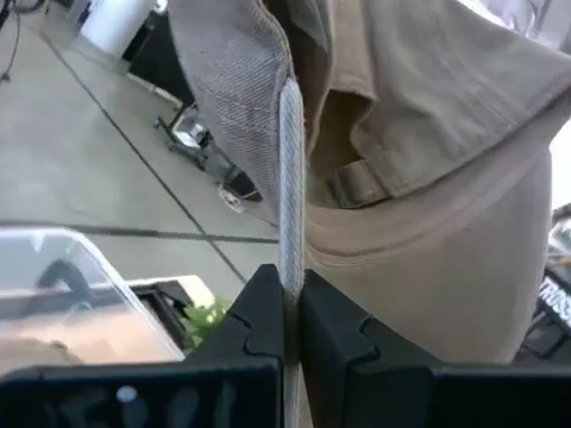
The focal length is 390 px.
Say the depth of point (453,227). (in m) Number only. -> 0.167
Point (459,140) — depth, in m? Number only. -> 0.171
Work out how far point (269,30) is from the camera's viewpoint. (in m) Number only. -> 0.098
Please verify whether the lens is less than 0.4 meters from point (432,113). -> Yes.
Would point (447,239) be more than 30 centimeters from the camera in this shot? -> No.
